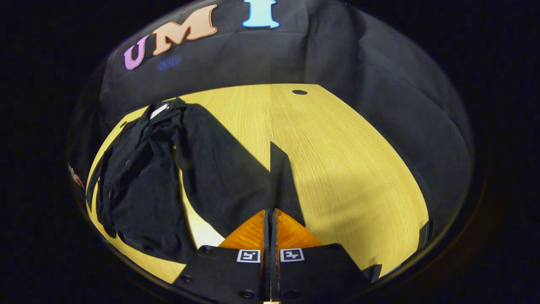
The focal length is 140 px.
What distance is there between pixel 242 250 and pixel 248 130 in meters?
0.238

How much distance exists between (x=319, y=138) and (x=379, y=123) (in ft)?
2.126

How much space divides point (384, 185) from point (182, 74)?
859 millimetres

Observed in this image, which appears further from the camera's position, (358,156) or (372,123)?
(372,123)

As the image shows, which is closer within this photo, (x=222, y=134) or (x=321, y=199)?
(x=321, y=199)

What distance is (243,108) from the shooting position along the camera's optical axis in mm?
334

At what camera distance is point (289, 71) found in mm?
483

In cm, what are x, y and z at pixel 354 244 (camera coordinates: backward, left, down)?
(-11.9, -10.8, 11.1)

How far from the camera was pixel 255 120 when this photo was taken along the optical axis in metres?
0.288

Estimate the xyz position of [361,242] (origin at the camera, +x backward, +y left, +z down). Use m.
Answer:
(-0.119, -0.120, 0.111)

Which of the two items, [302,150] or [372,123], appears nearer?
[302,150]

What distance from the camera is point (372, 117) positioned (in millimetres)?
583

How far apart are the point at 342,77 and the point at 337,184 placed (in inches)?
27.20

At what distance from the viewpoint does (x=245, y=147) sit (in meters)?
0.227

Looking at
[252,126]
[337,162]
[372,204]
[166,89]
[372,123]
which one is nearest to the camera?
[372,204]

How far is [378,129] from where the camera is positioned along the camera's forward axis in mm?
583

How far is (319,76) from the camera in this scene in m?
0.503

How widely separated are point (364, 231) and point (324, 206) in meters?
0.074

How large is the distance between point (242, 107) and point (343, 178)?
0.996 feet

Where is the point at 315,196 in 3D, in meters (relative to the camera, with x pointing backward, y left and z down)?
(-0.169, -0.062, 0.046)

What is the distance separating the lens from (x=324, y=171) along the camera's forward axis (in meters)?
0.196

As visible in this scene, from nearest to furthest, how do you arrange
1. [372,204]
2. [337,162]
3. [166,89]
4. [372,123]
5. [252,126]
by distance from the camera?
[372,204]
[337,162]
[252,126]
[166,89]
[372,123]

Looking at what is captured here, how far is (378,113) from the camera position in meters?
0.533
